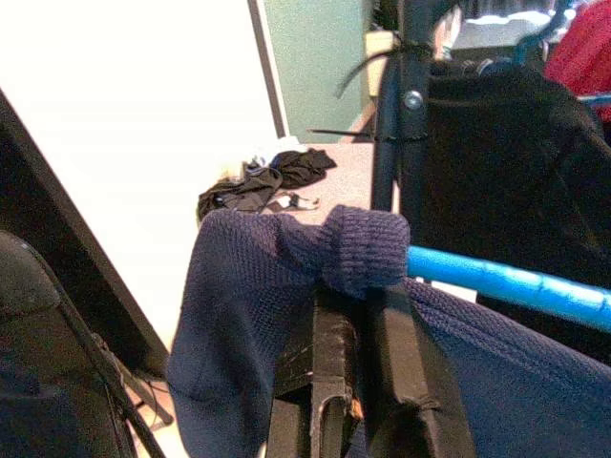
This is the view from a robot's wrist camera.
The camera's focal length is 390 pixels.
depth of the surface at <203, 353>
(in centimetres) Round it.
Answer: ~12 cm
Which is nearer to the camera, would you say: the surface at <158, 29> or the surface at <429, 31>?
Answer: the surface at <429, 31>
The surface at <251, 310> — depth in centimetres? Round it.
Answer: ~10 cm
Report the depth value at the surface at <256, 355>. (in centimetres) Round it.
Answer: ~11 cm
For this photo, is the surface at <236, 387> or the surface at <522, 418> closer to the camera?
Answer: the surface at <522, 418>
